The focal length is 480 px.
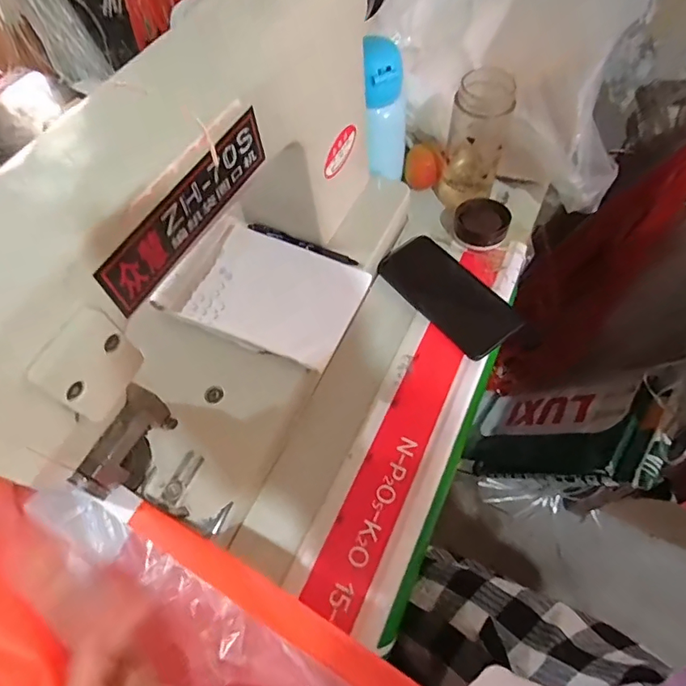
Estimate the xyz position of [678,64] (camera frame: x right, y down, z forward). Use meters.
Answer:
(0.546, -0.454, 0.787)

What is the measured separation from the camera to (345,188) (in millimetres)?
522

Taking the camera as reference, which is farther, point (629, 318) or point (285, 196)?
point (629, 318)

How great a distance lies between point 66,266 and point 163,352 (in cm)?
23.6

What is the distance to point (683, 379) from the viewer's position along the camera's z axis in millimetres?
686

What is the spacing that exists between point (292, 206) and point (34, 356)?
316 mm

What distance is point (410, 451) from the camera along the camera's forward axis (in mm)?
475

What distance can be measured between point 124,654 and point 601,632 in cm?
41.9

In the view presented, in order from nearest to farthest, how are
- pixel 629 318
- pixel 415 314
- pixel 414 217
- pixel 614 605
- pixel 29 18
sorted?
pixel 415 314 → pixel 414 217 → pixel 629 318 → pixel 614 605 → pixel 29 18

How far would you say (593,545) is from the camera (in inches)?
41.64

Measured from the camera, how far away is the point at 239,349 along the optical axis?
480 millimetres

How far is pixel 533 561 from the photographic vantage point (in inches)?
41.06

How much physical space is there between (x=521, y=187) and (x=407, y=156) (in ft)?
0.504

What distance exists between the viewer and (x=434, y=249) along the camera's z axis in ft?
1.931

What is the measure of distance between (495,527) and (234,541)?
795 millimetres

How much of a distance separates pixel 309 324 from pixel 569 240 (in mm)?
766

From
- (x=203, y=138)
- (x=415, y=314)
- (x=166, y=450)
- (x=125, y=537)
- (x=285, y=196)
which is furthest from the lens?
(x=415, y=314)

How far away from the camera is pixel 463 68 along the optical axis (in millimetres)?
617

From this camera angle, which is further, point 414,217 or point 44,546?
point 414,217

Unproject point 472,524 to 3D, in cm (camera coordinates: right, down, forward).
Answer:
(28.0, 39.1, 104.1)

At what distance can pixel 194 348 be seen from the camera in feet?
1.580

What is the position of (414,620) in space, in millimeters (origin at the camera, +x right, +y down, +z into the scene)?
(73, 283, 493)

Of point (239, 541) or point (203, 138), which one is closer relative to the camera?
point (203, 138)
